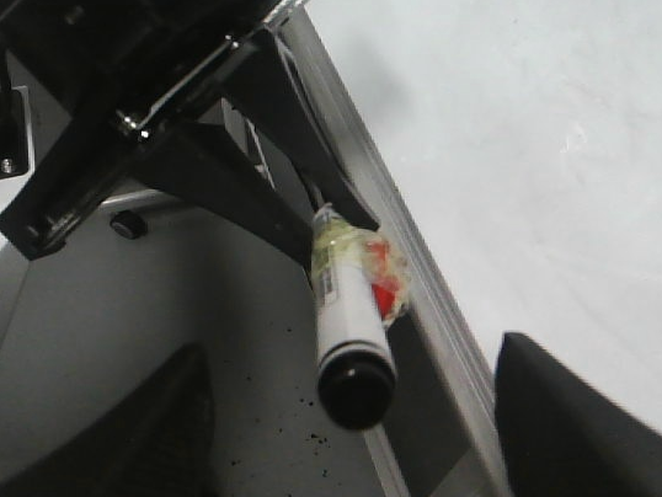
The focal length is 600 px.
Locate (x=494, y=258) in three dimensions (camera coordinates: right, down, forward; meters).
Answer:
(0.063, 0.004, 0.231)

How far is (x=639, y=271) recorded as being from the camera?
0.196 metres

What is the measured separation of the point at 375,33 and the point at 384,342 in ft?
0.750

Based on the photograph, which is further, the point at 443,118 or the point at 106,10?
the point at 443,118

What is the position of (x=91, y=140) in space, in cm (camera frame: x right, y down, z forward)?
(-7.0, -3.2, 18.0)

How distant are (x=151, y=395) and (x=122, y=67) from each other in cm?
10.7

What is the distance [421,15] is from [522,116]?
3.29 inches

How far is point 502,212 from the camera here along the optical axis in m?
0.232

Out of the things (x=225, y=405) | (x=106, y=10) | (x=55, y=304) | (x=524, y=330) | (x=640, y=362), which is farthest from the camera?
(x=55, y=304)

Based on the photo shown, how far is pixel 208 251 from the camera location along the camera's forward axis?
1309 mm

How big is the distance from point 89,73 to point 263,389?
3.333 ft

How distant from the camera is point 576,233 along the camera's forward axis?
21.2cm

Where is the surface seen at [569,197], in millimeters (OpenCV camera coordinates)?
(86, -19, 215)

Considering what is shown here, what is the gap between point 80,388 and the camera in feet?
3.902

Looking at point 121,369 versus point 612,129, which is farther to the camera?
point 121,369

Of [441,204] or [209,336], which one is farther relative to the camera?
[209,336]

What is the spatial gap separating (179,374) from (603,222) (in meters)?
0.163

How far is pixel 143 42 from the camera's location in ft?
0.534

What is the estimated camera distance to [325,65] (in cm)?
32.1

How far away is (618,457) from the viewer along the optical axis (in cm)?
7.3

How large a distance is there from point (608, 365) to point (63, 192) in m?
0.183

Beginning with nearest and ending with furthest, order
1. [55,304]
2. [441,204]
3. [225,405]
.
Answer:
[441,204] < [225,405] < [55,304]

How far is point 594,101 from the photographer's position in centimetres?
21.5
